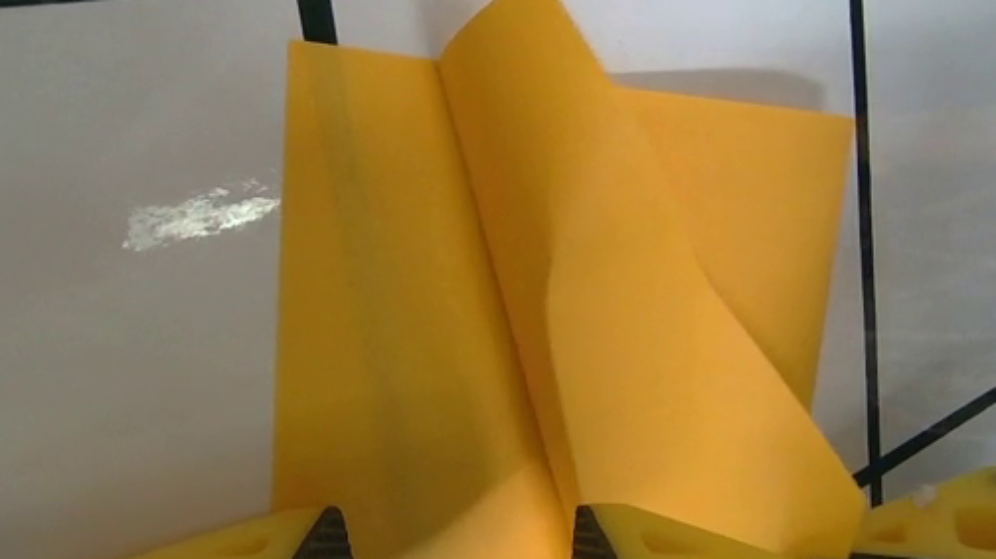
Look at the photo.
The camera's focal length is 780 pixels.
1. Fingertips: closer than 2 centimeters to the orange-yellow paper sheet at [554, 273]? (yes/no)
No.
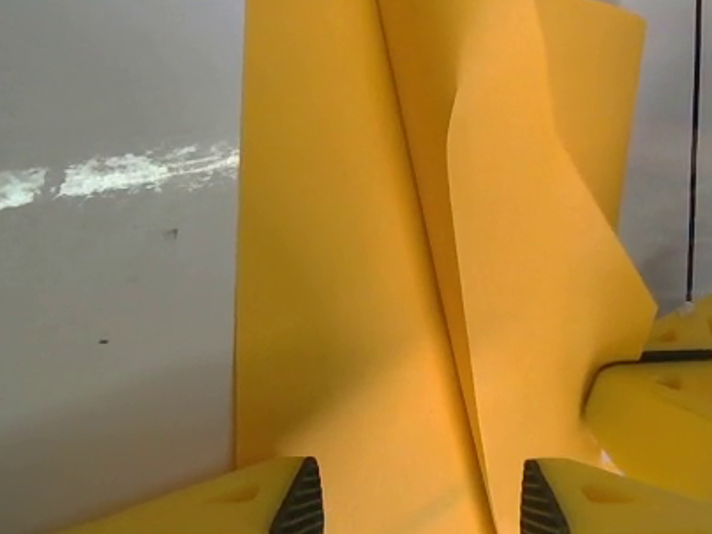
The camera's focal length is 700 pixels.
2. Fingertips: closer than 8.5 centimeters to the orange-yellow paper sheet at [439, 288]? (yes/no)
Yes.
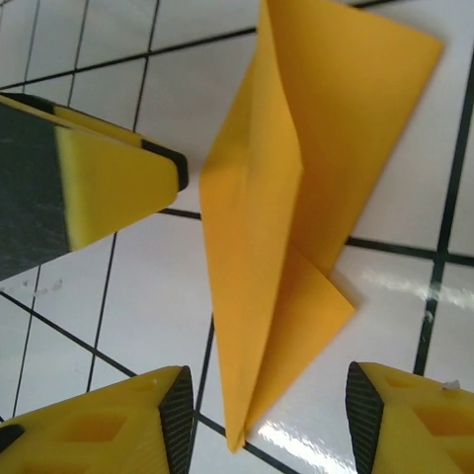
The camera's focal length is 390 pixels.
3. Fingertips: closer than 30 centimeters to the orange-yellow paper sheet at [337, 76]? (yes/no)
Yes.
